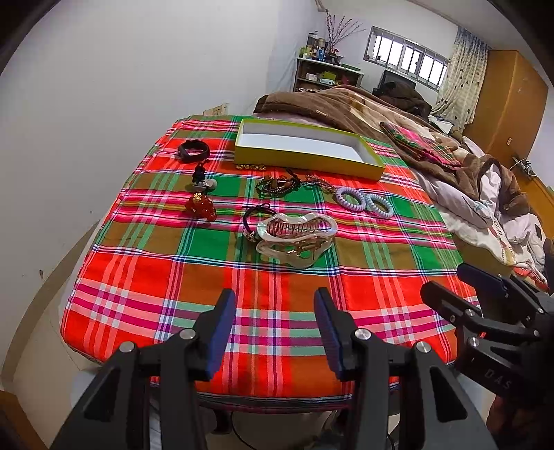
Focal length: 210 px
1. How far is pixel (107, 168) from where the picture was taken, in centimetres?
67.3 centimetres
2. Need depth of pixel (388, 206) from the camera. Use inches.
12.3 inches
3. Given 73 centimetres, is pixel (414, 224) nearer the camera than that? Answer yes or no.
yes
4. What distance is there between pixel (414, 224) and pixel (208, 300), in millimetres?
332 millimetres
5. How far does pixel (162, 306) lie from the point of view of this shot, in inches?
6.9 inches
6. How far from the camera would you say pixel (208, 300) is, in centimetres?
18.7 centimetres
